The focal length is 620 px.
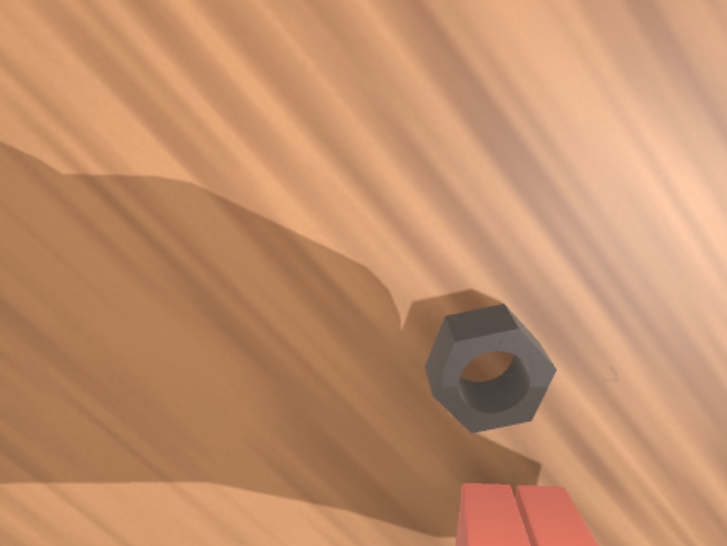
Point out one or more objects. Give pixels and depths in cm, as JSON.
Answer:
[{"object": "nut", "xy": [500, 391], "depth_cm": 9.6}]

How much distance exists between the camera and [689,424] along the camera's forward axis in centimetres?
10.5

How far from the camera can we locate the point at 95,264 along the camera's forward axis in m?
0.090

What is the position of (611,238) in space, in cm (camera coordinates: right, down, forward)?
(3.7, -0.5, 9.1)

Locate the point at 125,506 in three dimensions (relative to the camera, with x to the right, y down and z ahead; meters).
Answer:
(-0.041, 0.040, 0.106)

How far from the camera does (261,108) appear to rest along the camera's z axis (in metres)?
0.082

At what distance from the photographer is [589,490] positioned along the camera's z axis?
0.360 feet

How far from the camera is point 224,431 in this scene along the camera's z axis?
10.2cm

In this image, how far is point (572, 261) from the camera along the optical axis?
0.304ft

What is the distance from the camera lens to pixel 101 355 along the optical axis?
0.312ft

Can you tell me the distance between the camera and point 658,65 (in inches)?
3.23

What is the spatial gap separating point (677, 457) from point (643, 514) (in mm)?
13
